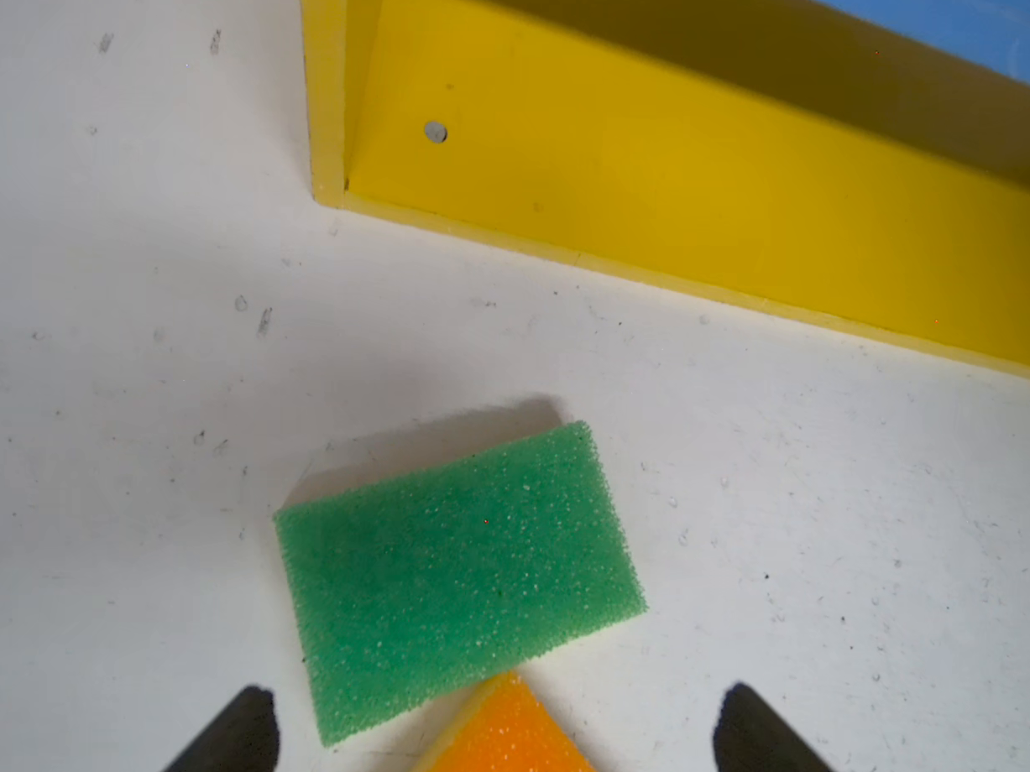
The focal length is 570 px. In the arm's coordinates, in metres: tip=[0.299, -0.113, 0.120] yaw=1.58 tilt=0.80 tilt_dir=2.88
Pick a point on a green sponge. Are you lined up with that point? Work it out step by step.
Green sponge: at (458, 565)
Where the gripper would land if it went straight down: (409, 650)
Gap right in the image ~ 0.015 m
Gap up in the image ~ 0.024 m
Image right, in the arm's axes = (cos(yaw), sin(yaw)) = (cos(1.58), sin(1.58)) = (-0.009, 1.000)
Image up, in the arm's axes = (-sin(yaw), cos(yaw)) = (-1.000, -0.009)
Move = gap right * image right + gap up * image up = 0.015 * (-0.009, 1.000) + 0.024 * (-1.000, -0.009) = (-0.024, 0.015) m
Target = tip + move = (0.299, -0.113) + (-0.024, 0.015) = (0.275, -0.098) m
Length of the move = sqrt((-0.024)**2 + 0.015**2) = 0.028 m
Lined up (within 0.02 m)? 0.028 >= 0.02, so no
